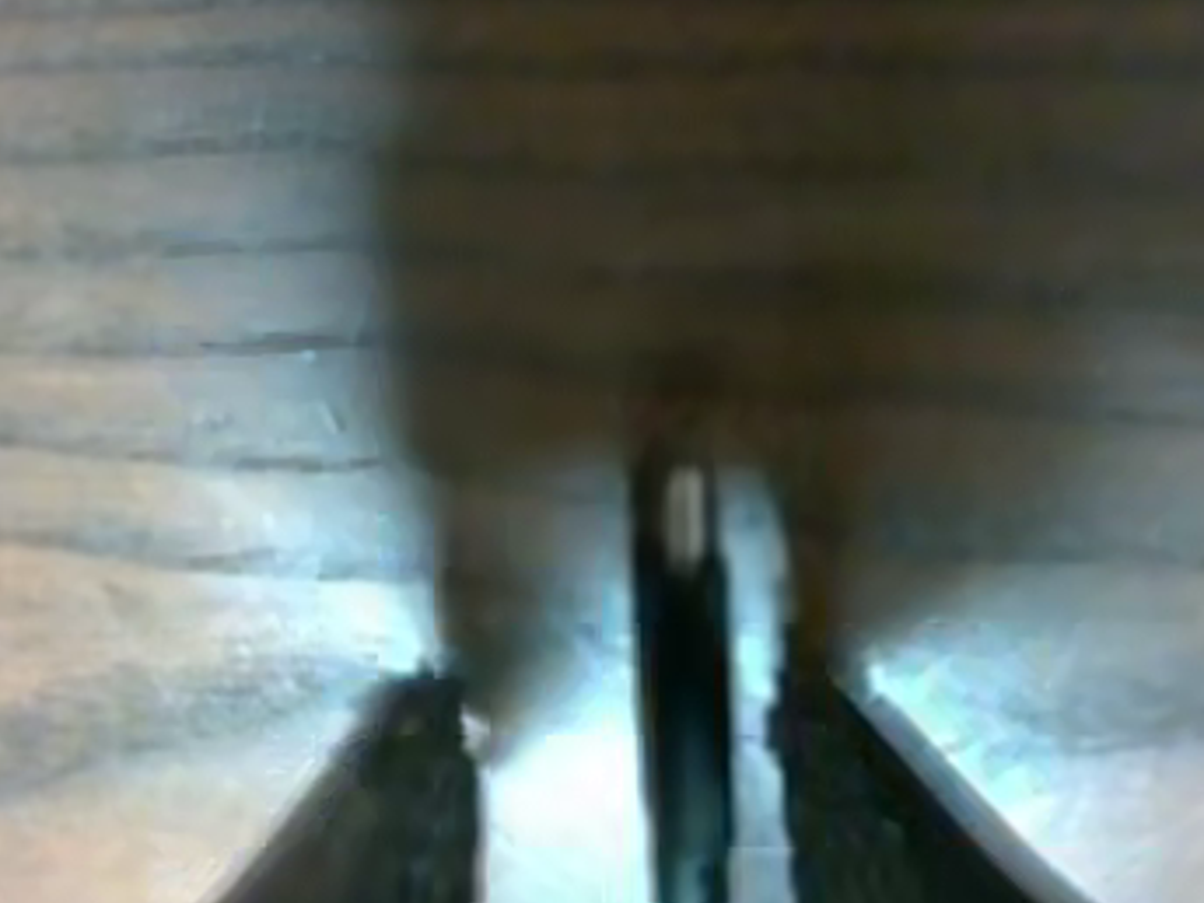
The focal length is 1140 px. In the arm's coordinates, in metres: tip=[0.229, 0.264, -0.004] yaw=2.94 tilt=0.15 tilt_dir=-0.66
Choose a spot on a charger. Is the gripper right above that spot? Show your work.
Charger: pixel (684, 617)
Spot straight below the gripper: (599, 718)
Gap right in the image: about 0.007 m
Gap up in the image: about 0.012 m
Image right, in the arm's axes = (cos(yaw), sin(yaw)) = (cos(2.94), sin(2.94)) = (-0.980, 0.200)
Image up, in the arm's axes = (-sin(yaw), cos(yaw)) = (-0.200, -0.980)
Move = gap right * image right + gap up * image up = 0.007 * (-0.980, 0.200) + 0.012 * (-0.200, -0.980) = (-0.009, -0.010) m
Goal = tip + move = (0.229, 0.264) + (-0.009, -0.010) = (0.220, 0.254) m
Length of the move = sqrt((-0.009)^2 + (-0.010)^2) = 0.013 m
Lined up (within 0.02 m)? 0.013 < 0.02, so yes
